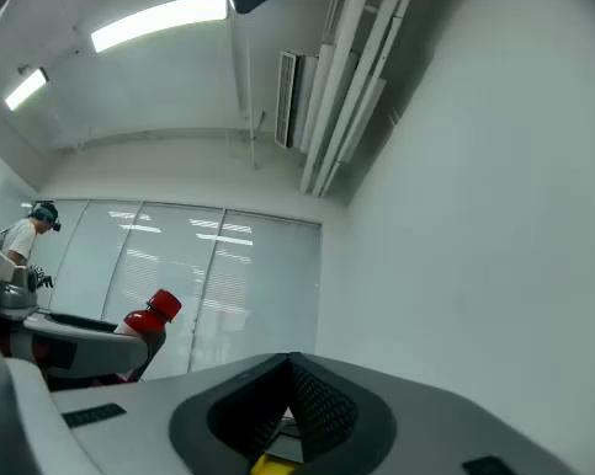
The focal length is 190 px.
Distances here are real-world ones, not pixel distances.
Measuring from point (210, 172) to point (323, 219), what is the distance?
1.542 meters

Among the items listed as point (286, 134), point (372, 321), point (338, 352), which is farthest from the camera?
point (286, 134)

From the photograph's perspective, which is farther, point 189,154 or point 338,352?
point 189,154

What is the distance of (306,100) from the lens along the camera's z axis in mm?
1418

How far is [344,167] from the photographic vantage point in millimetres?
2435

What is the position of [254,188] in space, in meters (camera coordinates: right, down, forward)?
(-0.509, -0.586, 2.184)

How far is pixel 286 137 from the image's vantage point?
5.653 ft

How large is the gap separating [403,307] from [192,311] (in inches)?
66.12

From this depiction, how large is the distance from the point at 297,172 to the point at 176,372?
2550 millimetres

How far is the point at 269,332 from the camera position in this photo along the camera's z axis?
4.929 feet

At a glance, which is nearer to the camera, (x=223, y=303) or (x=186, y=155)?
(x=223, y=303)

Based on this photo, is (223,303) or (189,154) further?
(189,154)

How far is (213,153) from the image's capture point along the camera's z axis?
7.840ft

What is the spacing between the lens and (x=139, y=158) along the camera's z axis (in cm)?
226.2

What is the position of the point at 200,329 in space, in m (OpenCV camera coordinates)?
(-0.878, 0.804, 1.423)

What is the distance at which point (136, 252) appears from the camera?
1.649 m

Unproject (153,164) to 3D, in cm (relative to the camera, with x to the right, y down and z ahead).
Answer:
(-202.7, -110.4, 221.7)

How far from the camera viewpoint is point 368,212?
157.2 cm

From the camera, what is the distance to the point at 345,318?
159.0 cm

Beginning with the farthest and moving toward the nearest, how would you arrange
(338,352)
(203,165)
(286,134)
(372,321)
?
(203,165)
(286,134)
(338,352)
(372,321)

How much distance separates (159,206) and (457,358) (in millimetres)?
2807

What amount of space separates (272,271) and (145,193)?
1926 millimetres

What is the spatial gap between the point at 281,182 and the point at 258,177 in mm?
298
